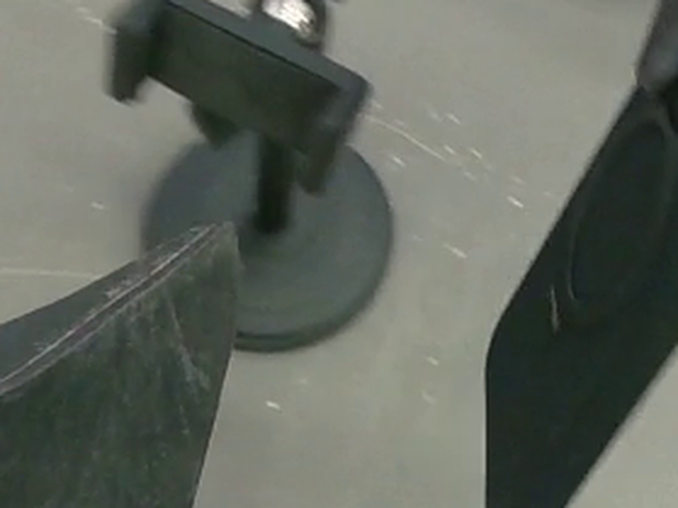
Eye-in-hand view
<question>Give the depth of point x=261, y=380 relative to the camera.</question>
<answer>Point x=261, y=380 sits about 0.434 m away.</answer>
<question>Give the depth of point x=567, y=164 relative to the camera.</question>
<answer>Point x=567, y=164 sits about 0.488 m away.</answer>
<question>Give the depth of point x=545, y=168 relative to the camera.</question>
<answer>Point x=545, y=168 sits about 0.485 m away.</answer>
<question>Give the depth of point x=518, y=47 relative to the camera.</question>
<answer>Point x=518, y=47 sits about 0.514 m away.</answer>
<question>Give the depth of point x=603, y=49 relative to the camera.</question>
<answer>Point x=603, y=49 sits about 0.518 m away.</answer>
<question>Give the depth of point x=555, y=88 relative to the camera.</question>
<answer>Point x=555, y=88 sits about 0.505 m away.</answer>
